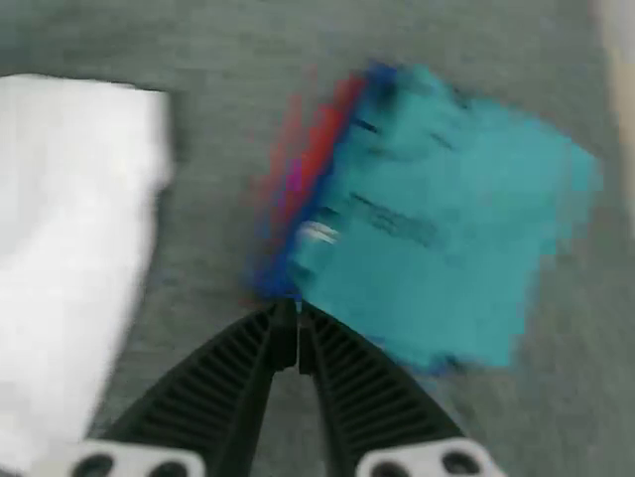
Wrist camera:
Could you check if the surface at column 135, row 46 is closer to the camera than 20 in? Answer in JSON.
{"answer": true}

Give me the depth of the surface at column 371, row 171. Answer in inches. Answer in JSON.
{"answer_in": 9.9}

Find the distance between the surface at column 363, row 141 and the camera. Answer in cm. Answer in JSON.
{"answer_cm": 27.1}

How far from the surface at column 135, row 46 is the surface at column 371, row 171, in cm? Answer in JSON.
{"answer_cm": 17.9}

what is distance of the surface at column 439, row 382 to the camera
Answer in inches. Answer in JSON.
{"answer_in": 13.0}

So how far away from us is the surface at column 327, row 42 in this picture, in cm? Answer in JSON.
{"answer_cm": 33.3}

